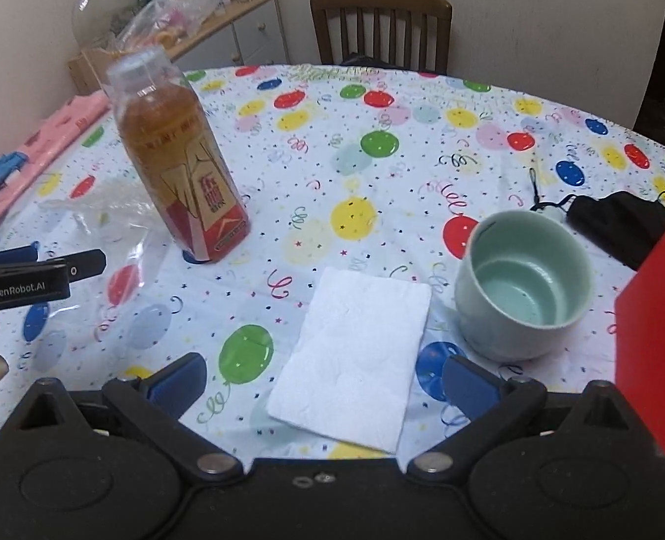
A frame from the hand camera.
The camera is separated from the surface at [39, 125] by 62.3 cm.
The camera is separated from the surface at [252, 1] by 87.0 cm.
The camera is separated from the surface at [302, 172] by 36.6 cm.
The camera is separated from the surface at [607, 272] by 25.7 cm.
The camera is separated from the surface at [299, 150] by 39.0 cm.
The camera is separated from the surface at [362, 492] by 5.4 cm.
